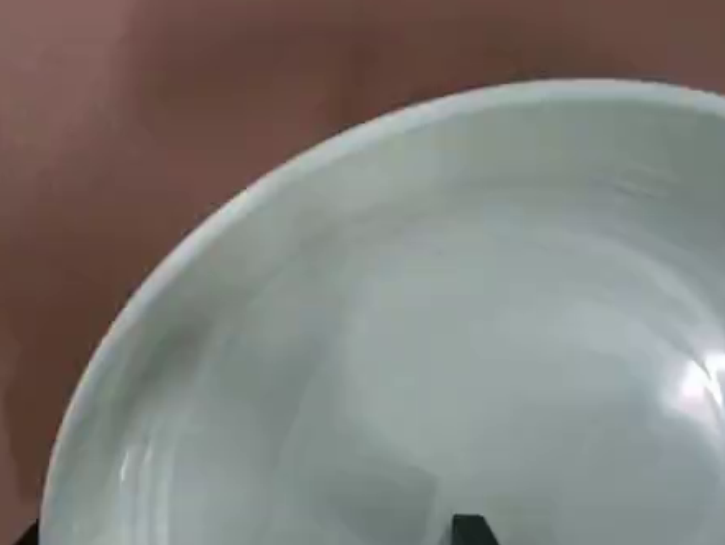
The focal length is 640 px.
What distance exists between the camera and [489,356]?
0.144 meters

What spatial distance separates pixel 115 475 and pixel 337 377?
0.171 ft

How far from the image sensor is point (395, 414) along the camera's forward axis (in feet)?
0.474

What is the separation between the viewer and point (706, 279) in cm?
14.3

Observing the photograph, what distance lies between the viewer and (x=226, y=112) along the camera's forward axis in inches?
5.27

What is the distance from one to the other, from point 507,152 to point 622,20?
4.3cm

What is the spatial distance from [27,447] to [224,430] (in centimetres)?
5.0

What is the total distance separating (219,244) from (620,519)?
0.114 meters

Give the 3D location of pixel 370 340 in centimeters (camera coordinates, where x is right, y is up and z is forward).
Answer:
(0.2, -1.5, 14.1)

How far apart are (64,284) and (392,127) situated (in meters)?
0.079

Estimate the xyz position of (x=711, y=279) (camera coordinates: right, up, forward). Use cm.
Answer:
(7.4, -0.2, 14.3)

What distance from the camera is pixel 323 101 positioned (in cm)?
13.6

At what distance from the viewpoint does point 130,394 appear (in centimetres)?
12.4

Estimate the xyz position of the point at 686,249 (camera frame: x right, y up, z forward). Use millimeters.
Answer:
(67, 5, 140)

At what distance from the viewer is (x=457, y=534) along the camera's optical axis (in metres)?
0.129

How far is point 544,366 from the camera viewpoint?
5.75 inches

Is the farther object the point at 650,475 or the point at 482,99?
the point at 650,475

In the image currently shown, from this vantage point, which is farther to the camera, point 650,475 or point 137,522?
point 650,475

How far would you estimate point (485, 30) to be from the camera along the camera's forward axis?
13.8 centimetres

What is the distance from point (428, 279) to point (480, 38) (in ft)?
0.167
